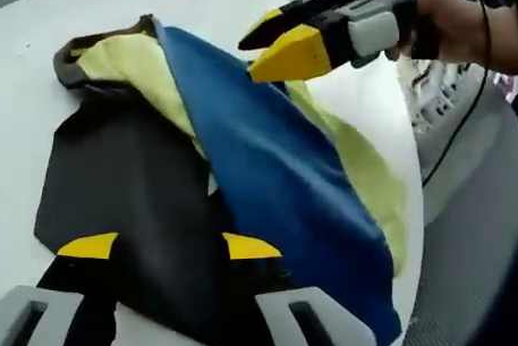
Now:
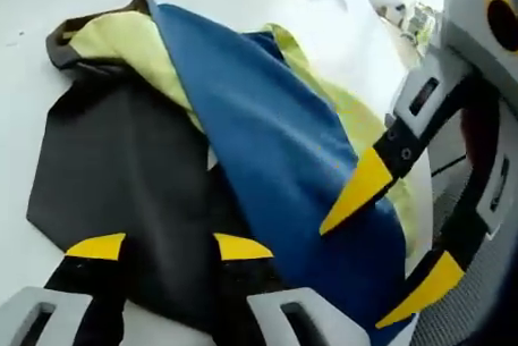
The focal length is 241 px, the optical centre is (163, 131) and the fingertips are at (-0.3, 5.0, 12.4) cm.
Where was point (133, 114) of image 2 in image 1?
[139, 139]
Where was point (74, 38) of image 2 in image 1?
[82, 57]
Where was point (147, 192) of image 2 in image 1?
[152, 213]
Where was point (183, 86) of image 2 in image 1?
[188, 114]
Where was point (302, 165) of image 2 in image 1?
[297, 190]
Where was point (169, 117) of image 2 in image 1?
[174, 144]
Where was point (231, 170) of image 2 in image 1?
[230, 194]
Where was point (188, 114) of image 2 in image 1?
[192, 141]
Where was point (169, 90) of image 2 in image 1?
[175, 116]
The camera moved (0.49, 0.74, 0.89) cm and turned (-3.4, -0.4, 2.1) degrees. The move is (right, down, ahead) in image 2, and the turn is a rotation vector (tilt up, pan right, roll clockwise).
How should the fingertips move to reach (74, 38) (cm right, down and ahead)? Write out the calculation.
In image 1: (82, 57)
Lens distortion: too large to triangulate
Depth ≈ 22.8 cm
Right of the camera ≈ -9.4 cm
Down from the camera ≈ -9.8 cm
From the fingertips = (right, down, depth) - fingertips = (-9.4, -9.8, 22.8) - (-0.3, 5.0, 12.4) = (-9.1, -14.8, 10.4) cm
Between the fingers? no
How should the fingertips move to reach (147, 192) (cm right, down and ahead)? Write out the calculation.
In image 1: (152, 213)
Lens distortion: too large to triangulate
Depth ≈ 13.8 cm
Right of the camera = (x - centre x) * depth / focal length = (147 - 163) * 13.8 / 241 = -0.9 cm
Down from the camera = (y - centre y) * depth / focal length = (192 - 131) * 13.8 / 241 = 3.5 cm
From the fingertips = (right, down, depth) - fingertips = (-0.9, 3.5, 13.8) - (-0.3, 5.0, 12.4) = (-0.6, -1.5, 1.4) cm
Between the fingers? maybe
